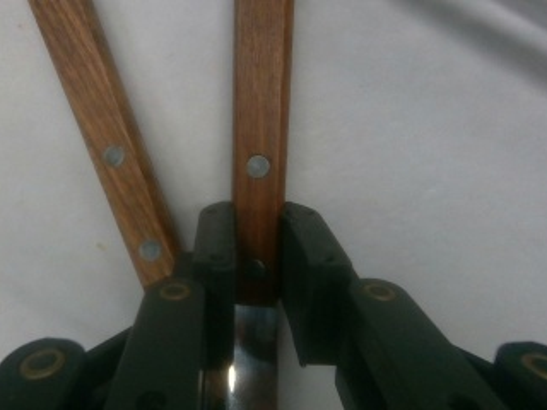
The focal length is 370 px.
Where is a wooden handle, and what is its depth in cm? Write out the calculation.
Location: (65, 17)
Edges: (85, 144), (136, 124)
Size in the image = √((136 - 85)² + (144 - 124)²) = 55 px
Physical size ≈ 1.2 cm
Distance from the camera = focal length × physical size / size in the image = 370 × 1.2 / 55 = 8.1 cm
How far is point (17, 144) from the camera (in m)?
0.114
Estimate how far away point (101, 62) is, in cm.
8.2
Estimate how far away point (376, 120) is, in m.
0.107
